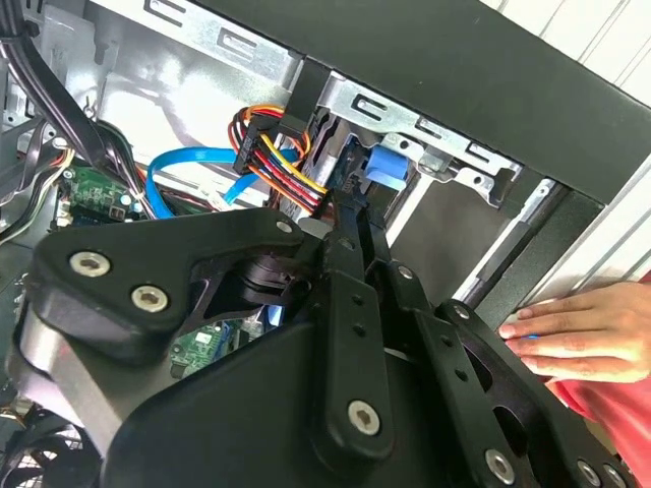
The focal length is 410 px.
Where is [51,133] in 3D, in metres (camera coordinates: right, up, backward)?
(-0.174, 0.069, -0.255)

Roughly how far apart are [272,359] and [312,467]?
21 mm

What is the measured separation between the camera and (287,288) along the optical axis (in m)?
0.113

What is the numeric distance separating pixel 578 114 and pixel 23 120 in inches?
10.48

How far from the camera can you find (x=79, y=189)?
0.303 m

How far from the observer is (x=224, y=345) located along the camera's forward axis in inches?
14.79

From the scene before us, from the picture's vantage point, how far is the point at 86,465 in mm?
333

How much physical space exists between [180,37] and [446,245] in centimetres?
18.1

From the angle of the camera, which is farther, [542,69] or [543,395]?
[542,69]

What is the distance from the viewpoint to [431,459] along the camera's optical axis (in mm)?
70

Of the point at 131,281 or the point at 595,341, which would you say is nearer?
the point at 131,281

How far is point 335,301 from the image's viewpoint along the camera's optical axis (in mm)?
87

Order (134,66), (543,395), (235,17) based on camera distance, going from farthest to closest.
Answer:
(134,66)
(235,17)
(543,395)

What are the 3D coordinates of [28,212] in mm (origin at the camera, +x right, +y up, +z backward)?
(-225, 22, -304)

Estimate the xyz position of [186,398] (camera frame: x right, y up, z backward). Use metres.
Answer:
(-0.021, -0.024, -0.062)

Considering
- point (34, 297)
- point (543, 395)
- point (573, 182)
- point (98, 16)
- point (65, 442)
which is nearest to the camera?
point (34, 297)

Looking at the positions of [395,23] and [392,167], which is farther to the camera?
[392,167]

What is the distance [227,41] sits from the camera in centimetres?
12.3

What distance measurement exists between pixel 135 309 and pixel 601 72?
0.369 m

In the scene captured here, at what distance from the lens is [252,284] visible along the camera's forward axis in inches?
4.36

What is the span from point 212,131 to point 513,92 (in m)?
0.229

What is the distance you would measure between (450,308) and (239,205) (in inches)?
9.25

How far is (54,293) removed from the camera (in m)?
0.065
